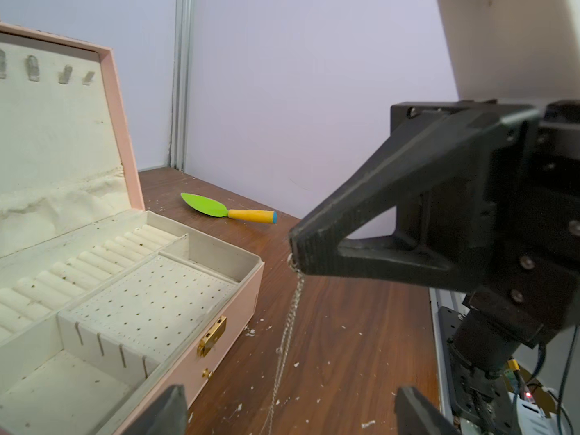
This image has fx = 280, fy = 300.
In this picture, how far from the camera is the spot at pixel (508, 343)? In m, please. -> 0.33 meters
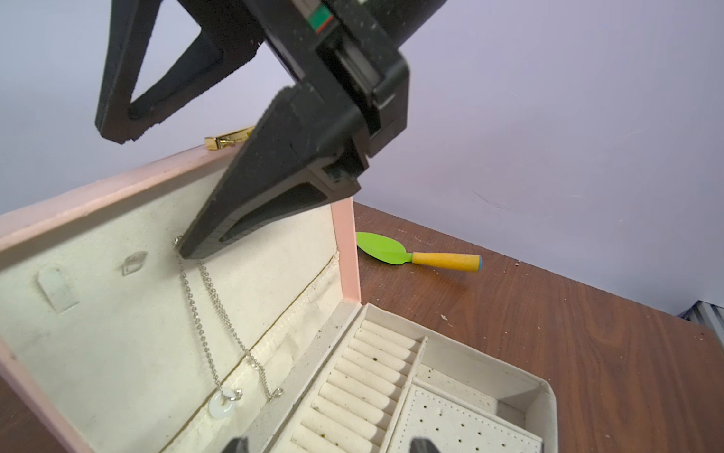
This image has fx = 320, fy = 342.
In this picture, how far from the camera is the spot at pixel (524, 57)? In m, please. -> 0.55 meters
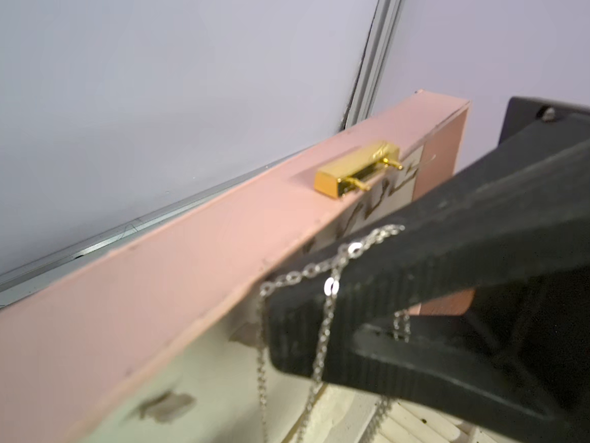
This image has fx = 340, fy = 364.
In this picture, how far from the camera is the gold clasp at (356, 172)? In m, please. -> 0.10 meters
